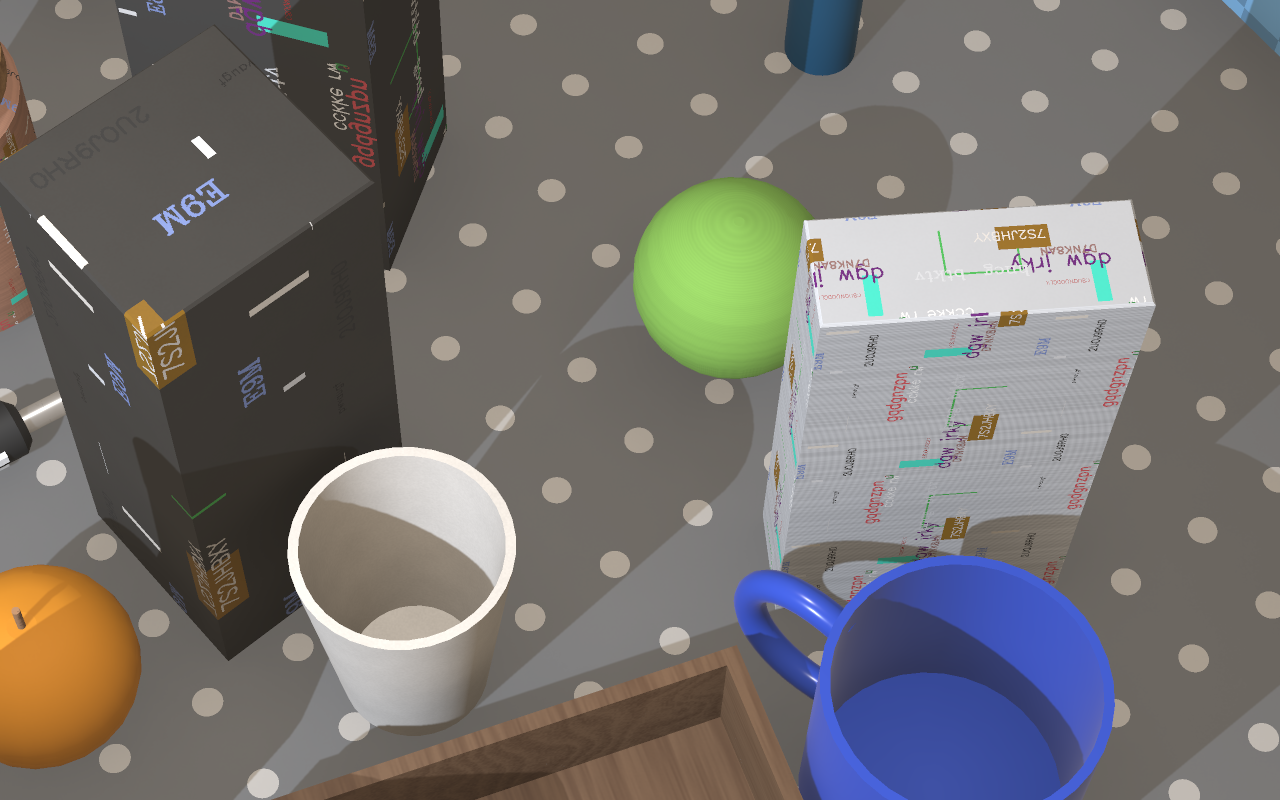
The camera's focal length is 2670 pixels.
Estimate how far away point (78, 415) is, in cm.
80.3
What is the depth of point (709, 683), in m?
0.81
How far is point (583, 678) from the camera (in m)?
0.85
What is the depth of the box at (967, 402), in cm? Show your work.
Actual span ≈ 10.5 cm
Opposite edges: (777, 415), (1123, 393)
Span in the image = √((1123 − 777)² + (415 − 393)²) = 347 px
Distance = focal length × actual span ÷ span in the image = 2670 × 10.5 ÷ 347 = 80.8 cm
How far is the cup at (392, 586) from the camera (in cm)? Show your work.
Actual span ≈ 6.4 cm
Opposite edges: (288, 562), (502, 612)
Span in the image = √((502 − 288)² + (612 − 562)²) = 220 px
Distance = focal length × actual span ÷ span in the image = 2670 × 6.4 ÷ 220 = 77.7 cm
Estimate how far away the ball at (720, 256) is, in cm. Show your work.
Actual span ≈ 6.5 cm
Opposite edges: (695, 370), (738, 177)
Span in the image = √((738 − 695)² + (370 − 177)²) = 198 px
Distance = focal length × actual span ÷ span in the image = 2670 × 6.5 ÷ 198 = 87.7 cm
